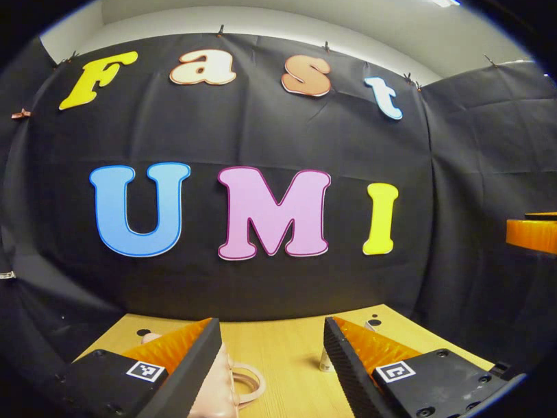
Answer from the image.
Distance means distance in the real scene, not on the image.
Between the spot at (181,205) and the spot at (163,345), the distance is 23.8 in.
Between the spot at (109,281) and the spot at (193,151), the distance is 23.9 in.
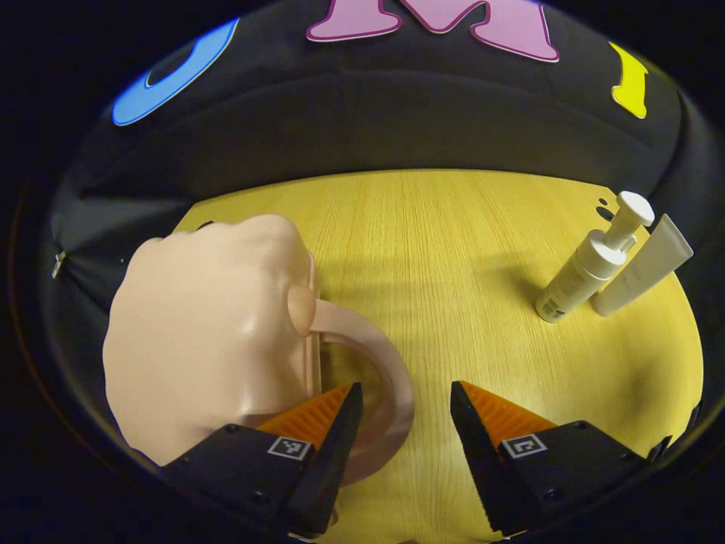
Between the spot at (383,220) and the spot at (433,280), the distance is 5.5 in.
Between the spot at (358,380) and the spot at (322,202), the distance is 12.8 in.
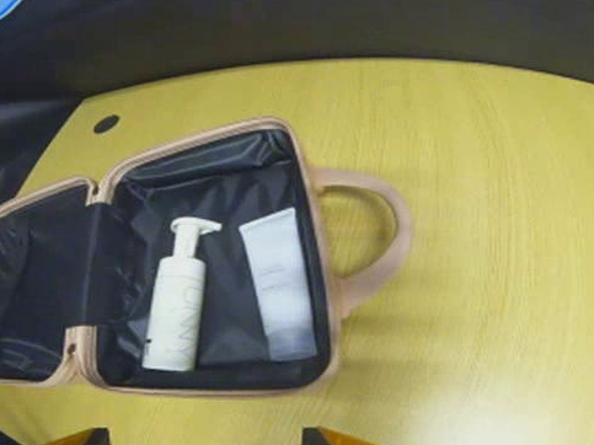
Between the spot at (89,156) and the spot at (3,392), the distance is 17.8 in.
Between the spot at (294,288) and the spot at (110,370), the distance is 7.7 in.
